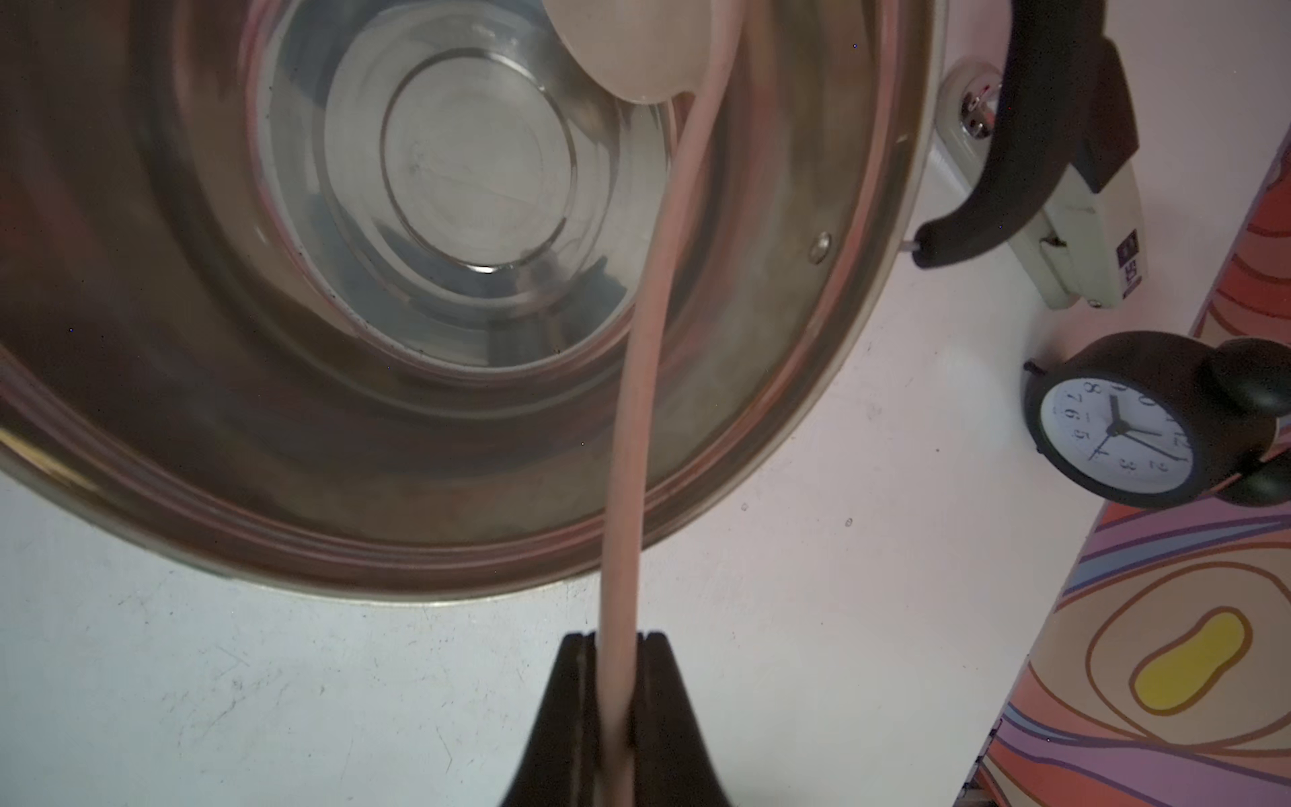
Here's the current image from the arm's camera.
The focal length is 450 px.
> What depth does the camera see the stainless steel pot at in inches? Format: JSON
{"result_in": 8.3}
